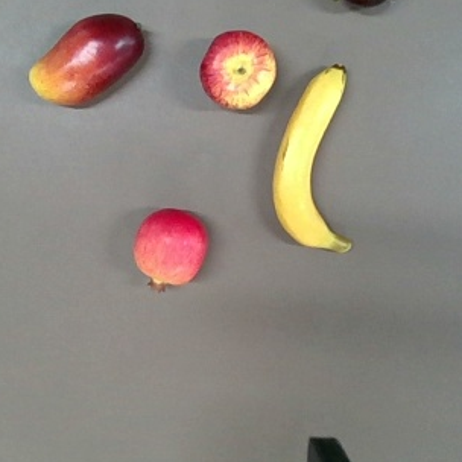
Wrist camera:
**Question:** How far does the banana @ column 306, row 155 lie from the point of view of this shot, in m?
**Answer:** The banana @ column 306, row 155 sits about 0.587 metres away.

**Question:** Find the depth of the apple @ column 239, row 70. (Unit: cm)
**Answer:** 55.2 centimetres, roughly.

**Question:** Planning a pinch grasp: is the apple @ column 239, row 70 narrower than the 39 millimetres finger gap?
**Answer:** No.

